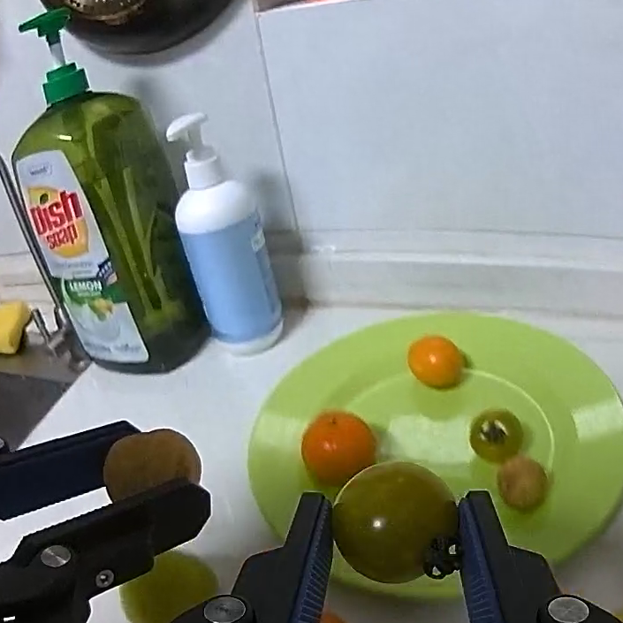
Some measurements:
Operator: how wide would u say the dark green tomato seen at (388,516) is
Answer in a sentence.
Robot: From the image, the width of the dark green tomato seen at (388,516) is estimated at 2.3cm.
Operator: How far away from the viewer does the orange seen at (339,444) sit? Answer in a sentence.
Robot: From the viewpoint of this photo, the orange seen at (339,444) is 28.5cm away.
